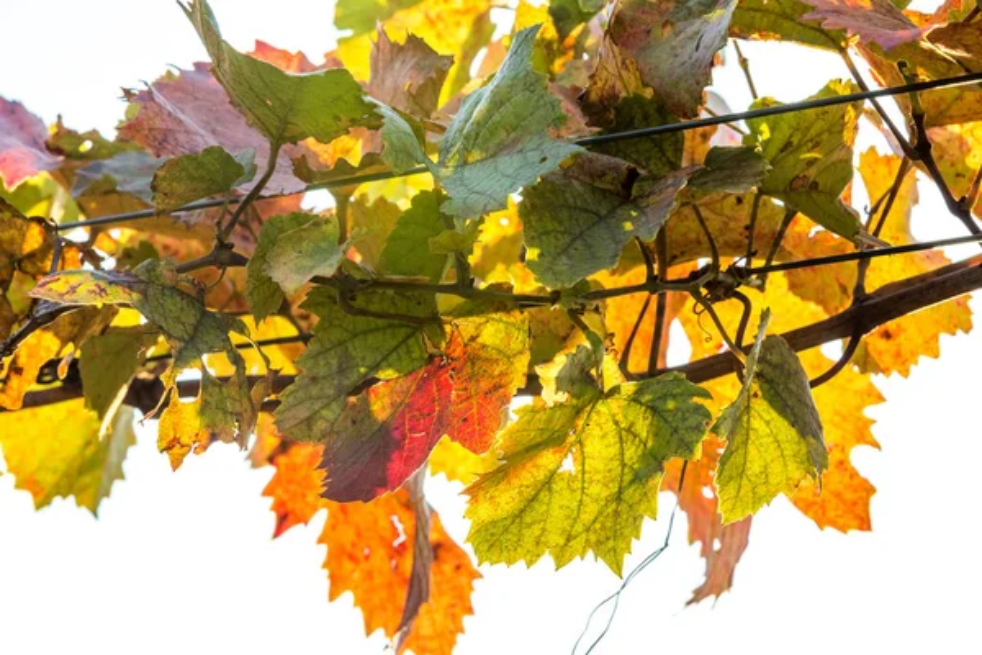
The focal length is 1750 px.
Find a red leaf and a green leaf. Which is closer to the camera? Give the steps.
Red leaf: pixel (198, 123), depth ~ 92.7 cm
Green leaf: pixel (585, 472), depth ~ 78.7 cm
Comparison: 78.7 < 92.7
Answer: green leaf
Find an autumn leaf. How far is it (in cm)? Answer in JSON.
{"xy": [827, 400], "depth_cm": 99.2}
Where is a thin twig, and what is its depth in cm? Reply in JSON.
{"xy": [930, 158], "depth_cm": 82.6}
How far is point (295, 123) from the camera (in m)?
0.794
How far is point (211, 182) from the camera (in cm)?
79.9
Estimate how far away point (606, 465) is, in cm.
78.4
